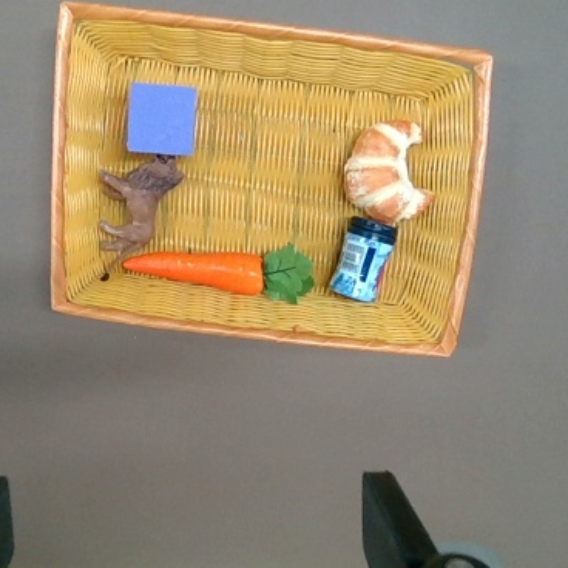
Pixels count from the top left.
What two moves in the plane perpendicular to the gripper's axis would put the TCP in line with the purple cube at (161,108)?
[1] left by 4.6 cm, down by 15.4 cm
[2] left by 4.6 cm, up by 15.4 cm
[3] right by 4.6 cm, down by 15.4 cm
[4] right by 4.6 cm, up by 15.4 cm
[2]
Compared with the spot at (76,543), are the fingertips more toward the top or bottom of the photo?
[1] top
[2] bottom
[1]
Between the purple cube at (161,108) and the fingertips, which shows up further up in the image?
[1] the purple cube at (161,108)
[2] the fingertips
[1]
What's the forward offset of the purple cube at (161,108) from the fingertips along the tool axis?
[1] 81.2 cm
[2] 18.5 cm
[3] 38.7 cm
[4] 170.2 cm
[3]
